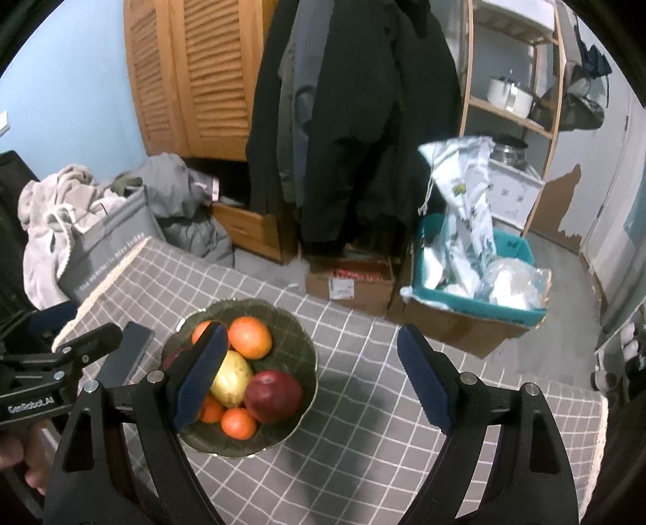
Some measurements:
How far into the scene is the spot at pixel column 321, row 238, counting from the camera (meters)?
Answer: 0.608 meters
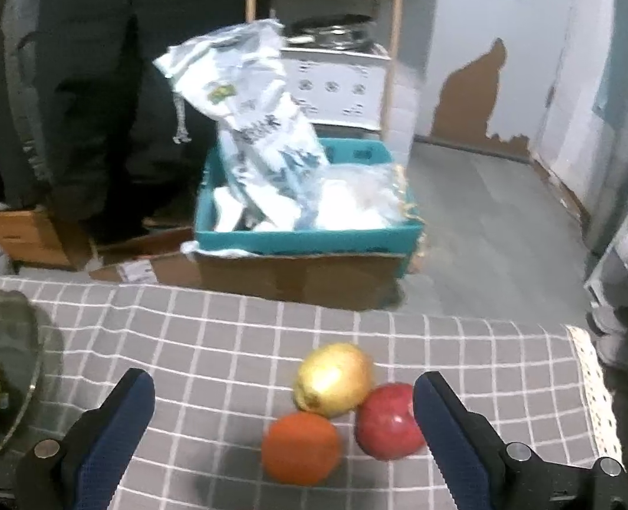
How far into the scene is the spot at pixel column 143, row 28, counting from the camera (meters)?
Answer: 0.459 meters
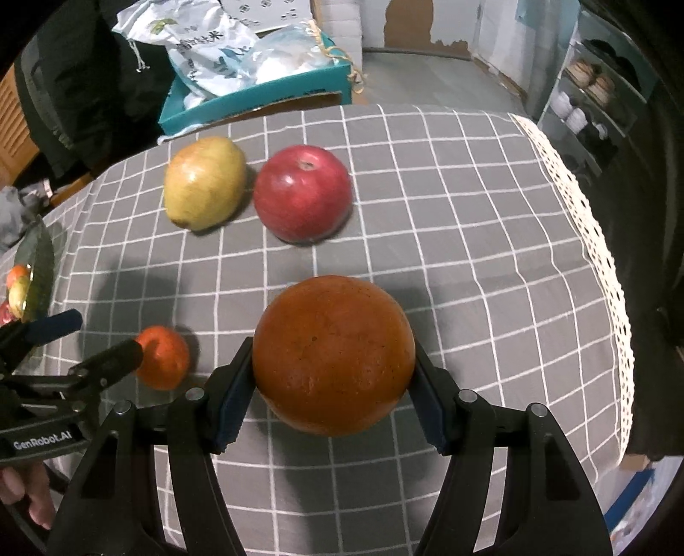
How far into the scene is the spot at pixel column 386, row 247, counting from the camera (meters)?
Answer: 0.200 meters
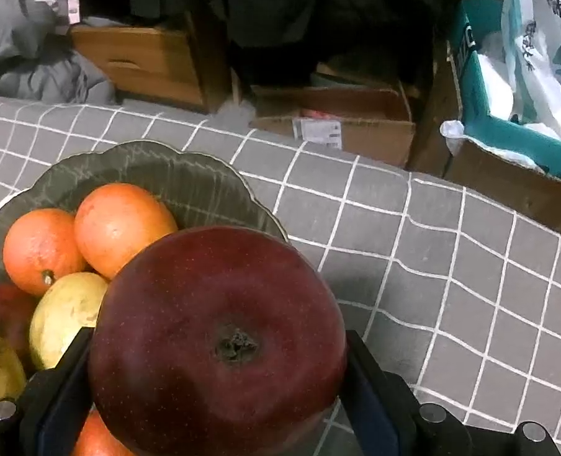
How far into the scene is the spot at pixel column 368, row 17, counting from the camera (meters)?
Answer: 0.464 meters
